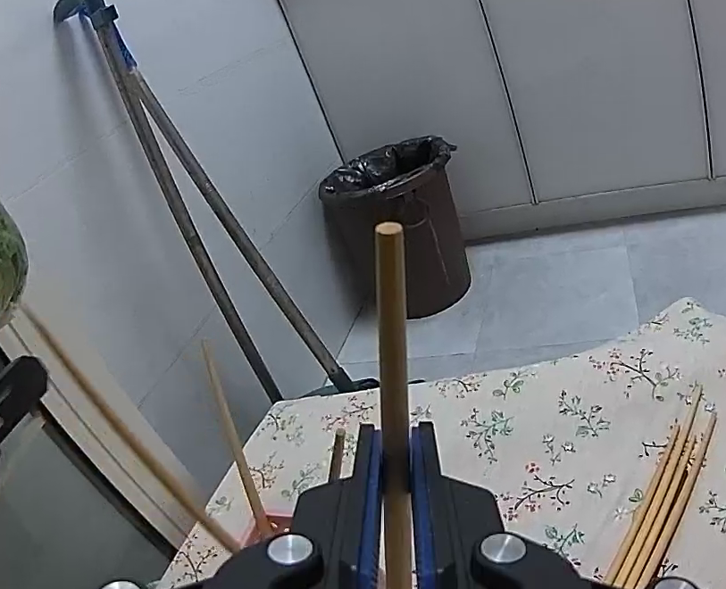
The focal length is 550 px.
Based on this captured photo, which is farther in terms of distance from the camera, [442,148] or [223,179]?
[442,148]

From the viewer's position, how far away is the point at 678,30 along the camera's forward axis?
837mm

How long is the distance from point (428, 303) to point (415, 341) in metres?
0.09

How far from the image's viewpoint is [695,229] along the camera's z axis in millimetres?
1004

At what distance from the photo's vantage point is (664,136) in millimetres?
971

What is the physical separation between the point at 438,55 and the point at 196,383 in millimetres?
768

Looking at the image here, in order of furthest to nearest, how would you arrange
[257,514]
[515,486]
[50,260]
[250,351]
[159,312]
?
[250,351] → [159,312] → [50,260] → [515,486] → [257,514]

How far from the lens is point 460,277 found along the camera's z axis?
3.657 ft

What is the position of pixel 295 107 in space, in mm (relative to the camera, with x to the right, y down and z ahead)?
(-141, -382, 1076)

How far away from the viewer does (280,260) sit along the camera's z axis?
0.98 metres

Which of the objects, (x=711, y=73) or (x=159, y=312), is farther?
(x=711, y=73)

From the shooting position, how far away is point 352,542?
83 millimetres

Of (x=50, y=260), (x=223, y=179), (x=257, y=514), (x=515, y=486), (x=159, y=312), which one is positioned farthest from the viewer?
(x=223, y=179)

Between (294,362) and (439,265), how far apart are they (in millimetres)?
335

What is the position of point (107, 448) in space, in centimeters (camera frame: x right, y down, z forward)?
(-23.7, 13.9, 45.4)

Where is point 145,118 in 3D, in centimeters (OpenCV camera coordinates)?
(-25.2, -20.3, 57.7)

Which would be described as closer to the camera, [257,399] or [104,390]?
[104,390]

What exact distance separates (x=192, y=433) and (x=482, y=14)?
0.90 m

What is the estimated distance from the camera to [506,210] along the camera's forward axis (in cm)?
119.2

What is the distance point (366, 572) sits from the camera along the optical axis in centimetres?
7.8

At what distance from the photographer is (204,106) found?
0.82 meters

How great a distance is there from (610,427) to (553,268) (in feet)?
2.39

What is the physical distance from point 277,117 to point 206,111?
0.21 metres
